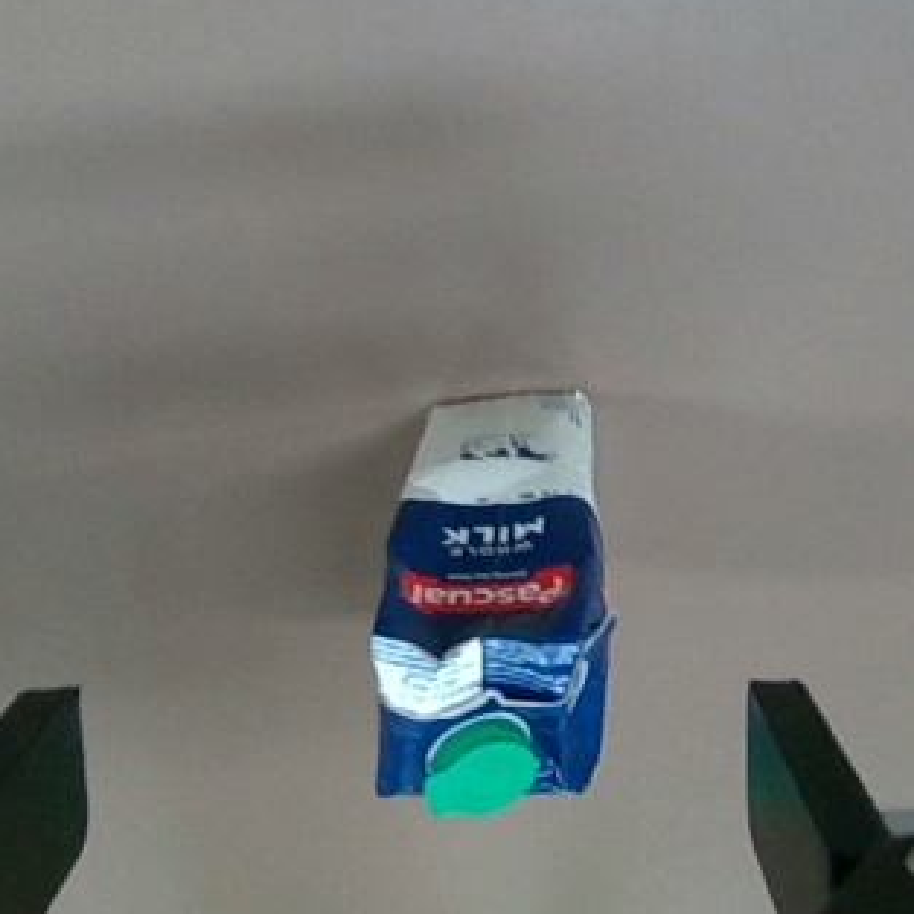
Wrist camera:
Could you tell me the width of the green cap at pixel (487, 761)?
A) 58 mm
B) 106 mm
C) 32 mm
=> C
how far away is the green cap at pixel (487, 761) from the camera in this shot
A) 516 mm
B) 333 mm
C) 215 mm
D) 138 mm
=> B
